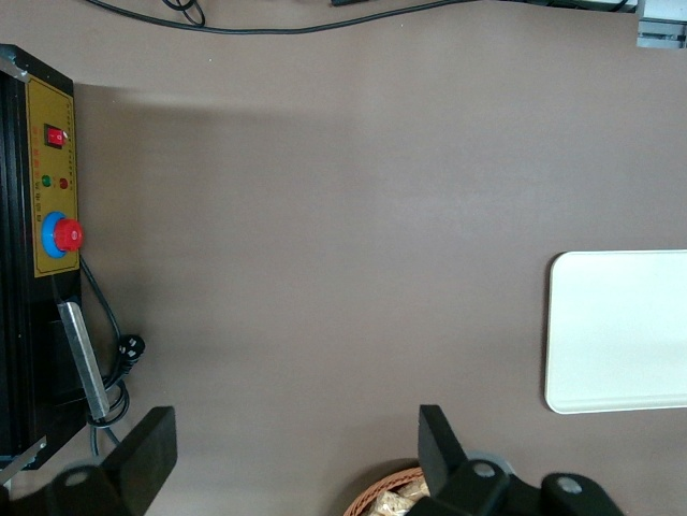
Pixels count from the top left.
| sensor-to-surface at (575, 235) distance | 0.637 m |
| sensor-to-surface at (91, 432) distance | 0.592 m |
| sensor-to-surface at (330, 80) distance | 0.574 m |
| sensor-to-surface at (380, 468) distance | 0.645 m |
